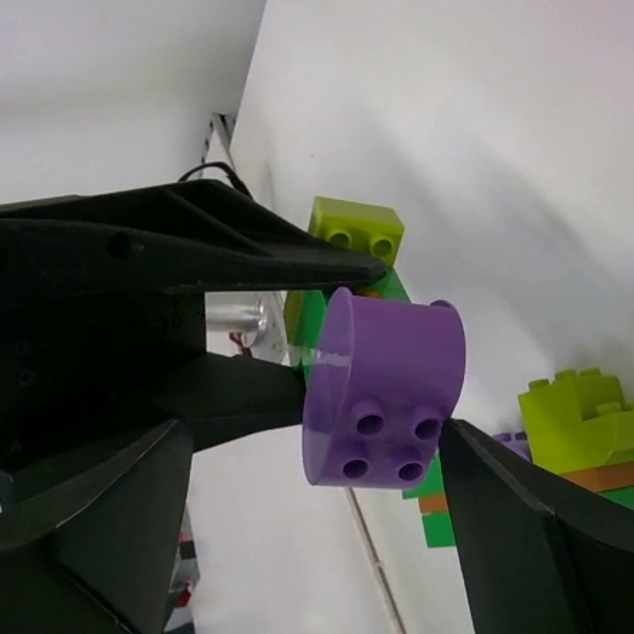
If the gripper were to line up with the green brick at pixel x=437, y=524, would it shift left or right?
Right

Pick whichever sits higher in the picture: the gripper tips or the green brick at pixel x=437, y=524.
The gripper tips

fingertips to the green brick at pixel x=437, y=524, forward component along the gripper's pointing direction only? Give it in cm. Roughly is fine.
About 5cm

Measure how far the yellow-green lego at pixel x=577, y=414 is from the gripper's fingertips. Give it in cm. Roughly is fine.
About 14cm

